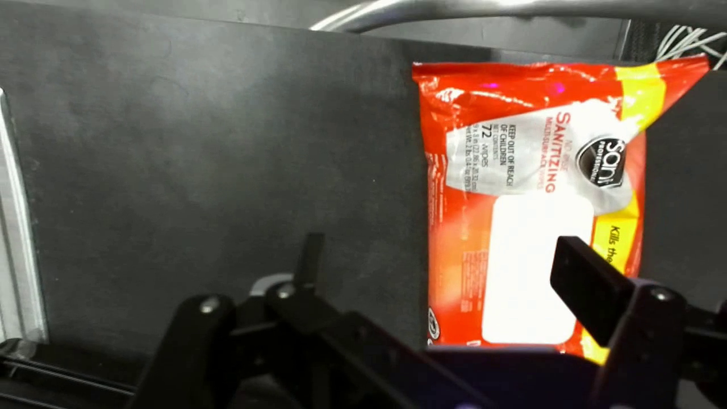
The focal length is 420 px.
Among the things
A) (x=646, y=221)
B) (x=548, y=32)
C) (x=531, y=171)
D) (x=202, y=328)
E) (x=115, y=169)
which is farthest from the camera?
(x=115, y=169)

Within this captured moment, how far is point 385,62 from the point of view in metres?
0.292

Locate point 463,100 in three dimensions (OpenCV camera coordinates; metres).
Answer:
(0.062, -0.065, 0.261)

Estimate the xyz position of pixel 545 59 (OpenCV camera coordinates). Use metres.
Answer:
(0.119, -0.095, 0.273)

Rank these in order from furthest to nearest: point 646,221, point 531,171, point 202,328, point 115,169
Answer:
1. point 115,169
2. point 646,221
3. point 531,171
4. point 202,328

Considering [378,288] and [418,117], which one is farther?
[378,288]

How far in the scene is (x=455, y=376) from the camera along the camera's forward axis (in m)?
0.076

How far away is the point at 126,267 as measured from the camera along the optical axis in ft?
1.204

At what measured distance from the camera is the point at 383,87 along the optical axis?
0.298m

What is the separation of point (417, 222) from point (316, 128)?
0.347ft

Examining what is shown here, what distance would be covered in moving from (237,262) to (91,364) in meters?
0.181

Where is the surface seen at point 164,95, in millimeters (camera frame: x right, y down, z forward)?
(-150, -83, 314)

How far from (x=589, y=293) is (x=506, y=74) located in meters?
0.163

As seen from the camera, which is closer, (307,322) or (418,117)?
(307,322)

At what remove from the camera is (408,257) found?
0.336 m

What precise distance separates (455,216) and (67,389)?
37.2 cm

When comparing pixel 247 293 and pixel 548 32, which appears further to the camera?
pixel 247 293

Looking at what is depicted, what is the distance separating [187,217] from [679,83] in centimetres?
35.3

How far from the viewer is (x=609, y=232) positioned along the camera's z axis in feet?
0.857

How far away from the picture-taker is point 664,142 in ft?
0.970

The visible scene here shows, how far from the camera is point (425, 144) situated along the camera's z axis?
11.30 inches

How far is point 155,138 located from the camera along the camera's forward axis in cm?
32.6

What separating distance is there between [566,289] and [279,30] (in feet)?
0.811
